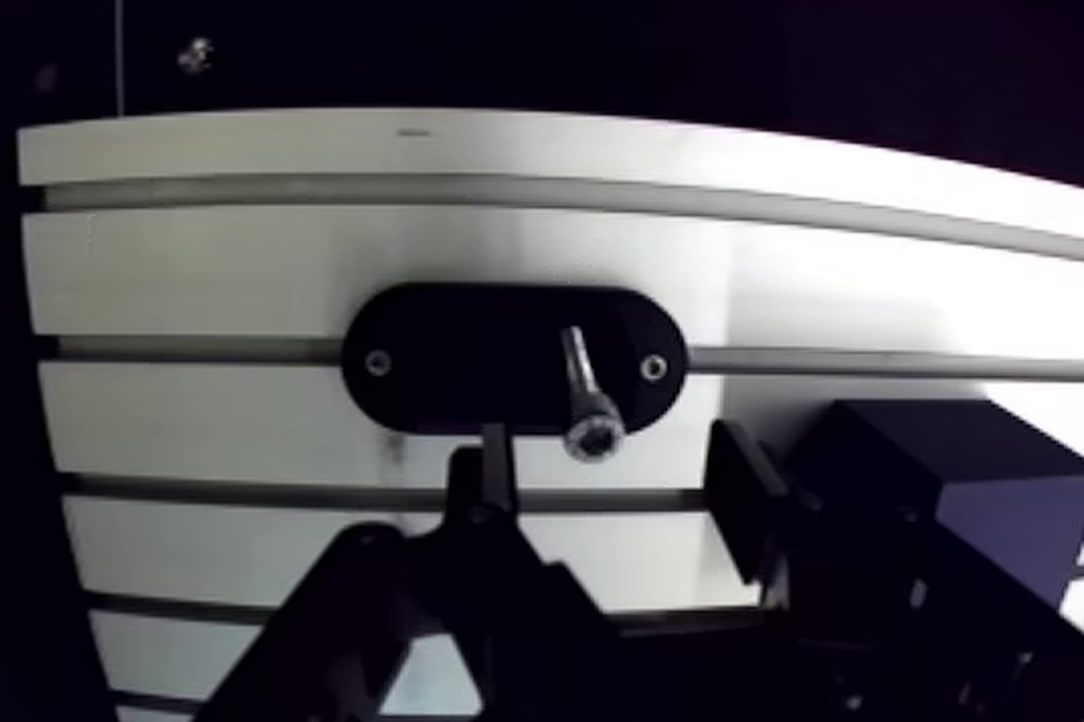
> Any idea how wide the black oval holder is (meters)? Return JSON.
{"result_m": 0.043}
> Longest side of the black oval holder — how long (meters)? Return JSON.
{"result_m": 0.104}
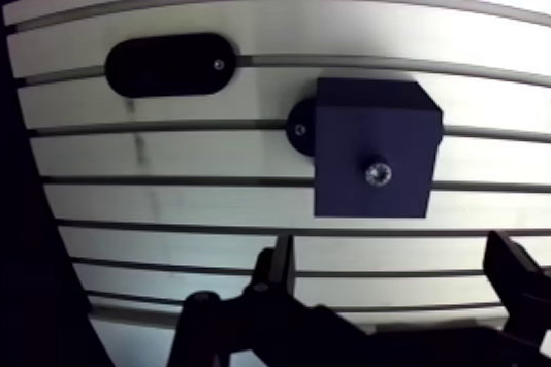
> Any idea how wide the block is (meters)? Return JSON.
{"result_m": 0.076}
